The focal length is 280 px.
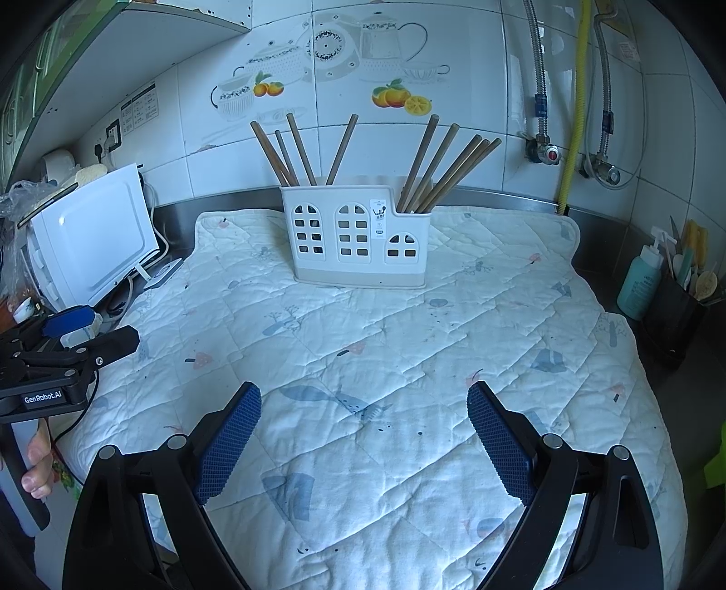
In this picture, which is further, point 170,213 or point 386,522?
point 170,213

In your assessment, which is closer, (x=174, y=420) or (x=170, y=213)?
(x=174, y=420)

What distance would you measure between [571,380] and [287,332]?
1.062ft

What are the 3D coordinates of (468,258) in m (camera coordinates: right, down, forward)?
(0.182, -0.085, 0.449)

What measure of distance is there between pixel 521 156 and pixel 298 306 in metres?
0.450

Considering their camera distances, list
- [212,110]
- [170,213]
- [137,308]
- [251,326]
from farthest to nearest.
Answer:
1. [170,213]
2. [212,110]
3. [137,308]
4. [251,326]

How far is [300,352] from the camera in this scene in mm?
292

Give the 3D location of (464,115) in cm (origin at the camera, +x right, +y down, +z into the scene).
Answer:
(17.2, -32.4, 36.3)

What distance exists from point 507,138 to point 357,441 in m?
0.500

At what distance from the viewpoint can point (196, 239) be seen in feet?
1.817

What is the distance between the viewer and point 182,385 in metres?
0.250

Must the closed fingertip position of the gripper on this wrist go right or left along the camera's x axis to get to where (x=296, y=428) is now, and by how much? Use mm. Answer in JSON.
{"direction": "left", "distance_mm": 57}

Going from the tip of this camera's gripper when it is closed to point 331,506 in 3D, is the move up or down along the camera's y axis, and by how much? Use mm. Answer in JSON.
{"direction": "down", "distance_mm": 104}

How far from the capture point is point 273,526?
0.147 m

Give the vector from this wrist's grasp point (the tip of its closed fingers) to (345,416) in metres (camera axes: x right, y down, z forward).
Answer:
(-0.015, 0.056, 0.099)

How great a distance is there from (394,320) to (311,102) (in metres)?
0.408

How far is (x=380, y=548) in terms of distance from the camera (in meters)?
0.134

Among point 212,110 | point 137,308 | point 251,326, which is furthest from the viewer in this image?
point 212,110

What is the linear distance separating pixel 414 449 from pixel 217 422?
0.166m

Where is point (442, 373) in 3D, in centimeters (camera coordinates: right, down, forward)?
(7.8, 6.3, 26.0)

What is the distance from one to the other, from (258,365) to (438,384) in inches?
7.19

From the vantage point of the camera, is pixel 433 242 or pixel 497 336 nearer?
pixel 497 336

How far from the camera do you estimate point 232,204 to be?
0.518 metres

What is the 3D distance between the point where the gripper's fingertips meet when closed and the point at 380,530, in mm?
116

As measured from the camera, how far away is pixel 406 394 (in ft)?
0.795

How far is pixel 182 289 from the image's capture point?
41.4 centimetres

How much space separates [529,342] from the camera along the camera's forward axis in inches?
11.08
